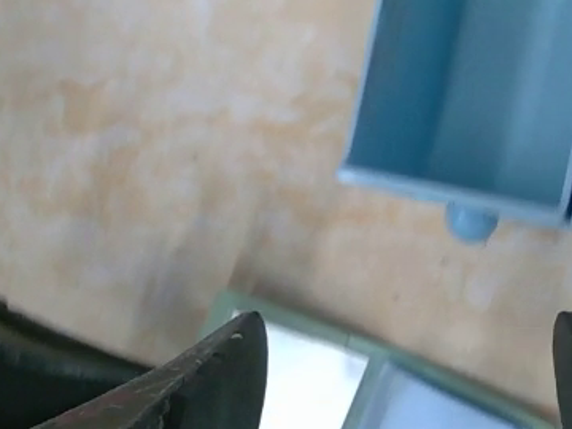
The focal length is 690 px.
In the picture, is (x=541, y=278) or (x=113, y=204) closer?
(x=541, y=278)

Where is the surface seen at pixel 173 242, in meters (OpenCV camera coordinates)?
(-0.050, 0.013, 0.340)

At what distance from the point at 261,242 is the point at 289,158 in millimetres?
40

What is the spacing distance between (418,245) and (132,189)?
146 millimetres

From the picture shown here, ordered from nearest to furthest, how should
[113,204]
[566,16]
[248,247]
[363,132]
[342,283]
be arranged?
[363,132], [566,16], [342,283], [248,247], [113,204]

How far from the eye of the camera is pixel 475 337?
0.27 m

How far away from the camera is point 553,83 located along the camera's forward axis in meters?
0.26

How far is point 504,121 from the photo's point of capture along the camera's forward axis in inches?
10.46

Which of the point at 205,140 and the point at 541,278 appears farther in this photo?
the point at 205,140

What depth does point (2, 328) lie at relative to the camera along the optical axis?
0.25 m

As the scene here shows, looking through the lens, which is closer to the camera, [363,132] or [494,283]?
[363,132]

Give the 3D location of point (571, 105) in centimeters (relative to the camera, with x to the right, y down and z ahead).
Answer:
(11.1, -4.3, 25.4)

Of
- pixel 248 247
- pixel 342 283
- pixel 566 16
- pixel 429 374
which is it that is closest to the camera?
pixel 566 16

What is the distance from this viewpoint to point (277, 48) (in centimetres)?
32.0

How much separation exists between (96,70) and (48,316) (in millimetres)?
125

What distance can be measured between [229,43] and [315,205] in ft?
0.29

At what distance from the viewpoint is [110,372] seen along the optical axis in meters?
0.27

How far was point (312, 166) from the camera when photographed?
30.9 centimetres

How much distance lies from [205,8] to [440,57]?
12.4cm

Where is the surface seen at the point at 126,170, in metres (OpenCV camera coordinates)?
(-0.074, -0.021, 0.354)

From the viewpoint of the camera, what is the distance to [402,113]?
251mm

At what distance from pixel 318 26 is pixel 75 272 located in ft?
0.56

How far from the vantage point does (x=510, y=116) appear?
0.26 meters
